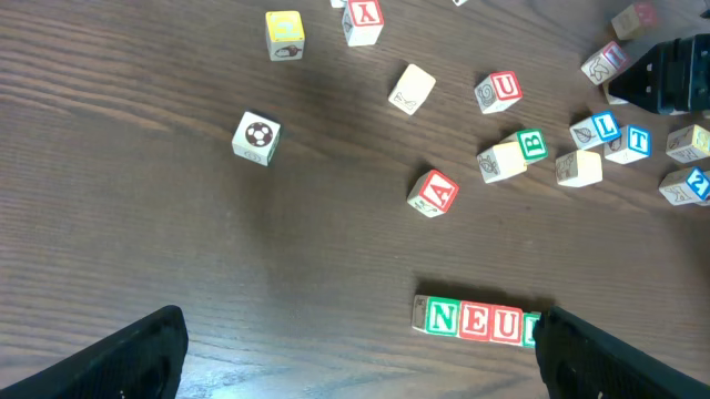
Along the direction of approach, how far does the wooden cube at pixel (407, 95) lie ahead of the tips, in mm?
277 mm
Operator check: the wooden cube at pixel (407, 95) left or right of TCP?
right
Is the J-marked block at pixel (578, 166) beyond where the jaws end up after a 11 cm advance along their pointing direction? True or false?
true
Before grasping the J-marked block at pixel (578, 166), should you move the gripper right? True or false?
true
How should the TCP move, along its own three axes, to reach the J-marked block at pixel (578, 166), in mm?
right by 223 mm, down by 56 mm, forward by 268 mm
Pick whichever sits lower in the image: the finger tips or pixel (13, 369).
pixel (13, 369)
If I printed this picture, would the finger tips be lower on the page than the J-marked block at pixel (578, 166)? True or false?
true
